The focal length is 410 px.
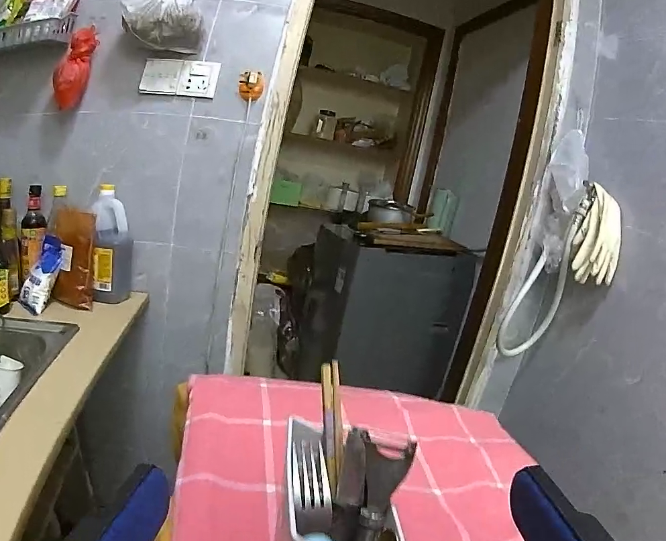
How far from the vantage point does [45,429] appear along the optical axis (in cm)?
39.0

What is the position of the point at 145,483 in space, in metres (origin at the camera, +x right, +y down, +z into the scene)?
(-0.050, 0.053, 0.089)

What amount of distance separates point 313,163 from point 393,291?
43.80 inches

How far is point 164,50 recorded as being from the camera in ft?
2.548

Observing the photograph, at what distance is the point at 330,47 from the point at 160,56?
1.558 meters

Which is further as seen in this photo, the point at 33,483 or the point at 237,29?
the point at 237,29

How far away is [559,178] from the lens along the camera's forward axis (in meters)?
0.956

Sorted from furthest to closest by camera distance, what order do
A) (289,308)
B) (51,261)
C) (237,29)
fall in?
1. (289,308)
2. (237,29)
3. (51,261)

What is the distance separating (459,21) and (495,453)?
2.259 metres

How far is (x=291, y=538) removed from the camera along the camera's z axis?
0.171m

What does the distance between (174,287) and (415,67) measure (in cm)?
191.5

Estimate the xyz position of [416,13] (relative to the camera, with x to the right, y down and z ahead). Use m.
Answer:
(0.448, -1.494, 1.986)

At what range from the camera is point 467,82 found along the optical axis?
5.999 feet

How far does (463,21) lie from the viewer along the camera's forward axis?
1.907 metres

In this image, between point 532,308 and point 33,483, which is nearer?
point 33,483

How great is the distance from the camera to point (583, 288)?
3.130 feet

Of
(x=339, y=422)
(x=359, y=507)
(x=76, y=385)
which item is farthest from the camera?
(x=76, y=385)

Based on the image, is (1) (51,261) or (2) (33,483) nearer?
(2) (33,483)

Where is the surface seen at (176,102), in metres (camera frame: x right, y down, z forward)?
(-0.341, -0.389, 0.823)

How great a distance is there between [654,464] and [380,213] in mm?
1364

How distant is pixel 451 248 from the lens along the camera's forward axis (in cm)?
151.8

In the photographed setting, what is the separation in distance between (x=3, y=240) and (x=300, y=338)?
1472mm

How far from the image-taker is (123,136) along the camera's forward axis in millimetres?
814
